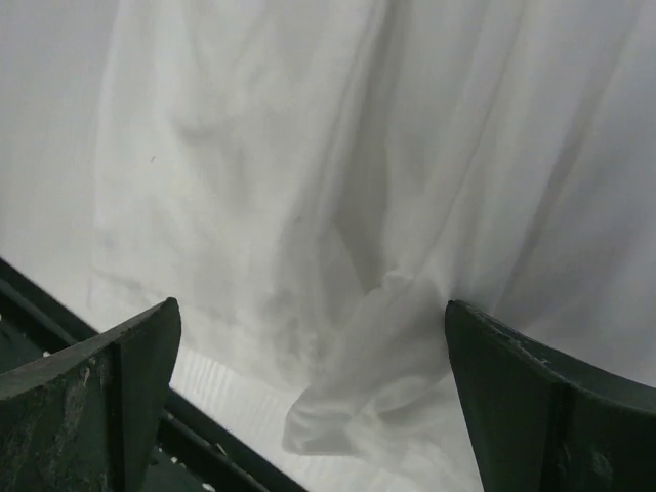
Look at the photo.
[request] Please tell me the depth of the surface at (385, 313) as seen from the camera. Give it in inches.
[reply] 6.1
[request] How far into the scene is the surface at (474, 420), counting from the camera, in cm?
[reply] 12.3
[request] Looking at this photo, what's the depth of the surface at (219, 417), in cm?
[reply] 21.1
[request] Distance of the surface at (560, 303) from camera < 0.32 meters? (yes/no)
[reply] yes
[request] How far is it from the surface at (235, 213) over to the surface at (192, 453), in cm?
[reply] 13.9
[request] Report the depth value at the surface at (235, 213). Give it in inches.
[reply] 7.0
